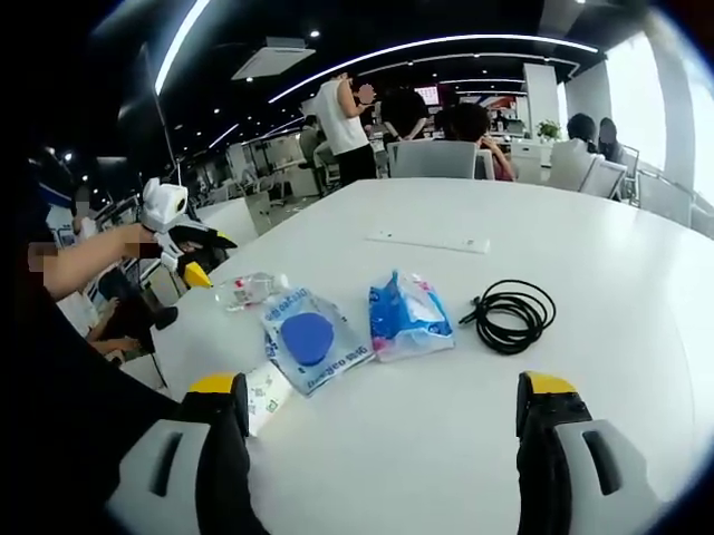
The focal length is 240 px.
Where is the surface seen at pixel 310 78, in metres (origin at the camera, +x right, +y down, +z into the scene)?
(-1.388, -4.174, 3.658)

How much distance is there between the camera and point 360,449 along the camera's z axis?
0.20m

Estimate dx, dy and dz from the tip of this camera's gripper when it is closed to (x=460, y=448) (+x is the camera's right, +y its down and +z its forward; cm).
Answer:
(7.8, 13.1, 5.7)

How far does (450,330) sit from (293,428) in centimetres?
23.8

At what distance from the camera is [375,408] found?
0.807 ft

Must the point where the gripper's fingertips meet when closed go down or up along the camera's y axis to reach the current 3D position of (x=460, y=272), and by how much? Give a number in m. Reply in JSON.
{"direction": "up", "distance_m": 0.054}

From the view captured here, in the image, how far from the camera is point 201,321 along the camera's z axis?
43.9 cm

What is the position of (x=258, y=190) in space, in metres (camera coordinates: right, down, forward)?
(-2.566, -1.800, 4.500)

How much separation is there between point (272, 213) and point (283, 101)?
10.418ft

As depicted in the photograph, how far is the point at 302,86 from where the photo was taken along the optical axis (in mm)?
4050

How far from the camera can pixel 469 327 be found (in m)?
0.32

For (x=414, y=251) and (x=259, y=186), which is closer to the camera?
(x=414, y=251)

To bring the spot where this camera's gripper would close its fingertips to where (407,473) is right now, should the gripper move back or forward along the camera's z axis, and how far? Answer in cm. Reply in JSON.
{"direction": "forward", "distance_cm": 4.5}

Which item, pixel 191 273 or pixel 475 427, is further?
pixel 191 273

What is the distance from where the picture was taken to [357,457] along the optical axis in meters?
0.20

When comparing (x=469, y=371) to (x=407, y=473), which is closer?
(x=407, y=473)

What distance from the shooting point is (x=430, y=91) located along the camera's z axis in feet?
8.77

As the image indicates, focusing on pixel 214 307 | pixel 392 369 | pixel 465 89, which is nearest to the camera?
pixel 392 369

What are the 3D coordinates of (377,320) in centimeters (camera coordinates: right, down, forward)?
(0.4, 7.3, 35.0)

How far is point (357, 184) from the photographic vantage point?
1.19 metres

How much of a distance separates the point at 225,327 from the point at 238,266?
28.1 centimetres

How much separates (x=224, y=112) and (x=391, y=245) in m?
6.09

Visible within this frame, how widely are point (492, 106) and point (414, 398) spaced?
19.345 ft

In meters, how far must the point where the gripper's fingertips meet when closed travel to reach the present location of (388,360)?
0.18

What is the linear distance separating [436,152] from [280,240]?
2.873 feet

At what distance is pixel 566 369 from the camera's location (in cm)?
21.6

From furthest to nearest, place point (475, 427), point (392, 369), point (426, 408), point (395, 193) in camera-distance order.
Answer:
point (395, 193) → point (392, 369) → point (426, 408) → point (475, 427)
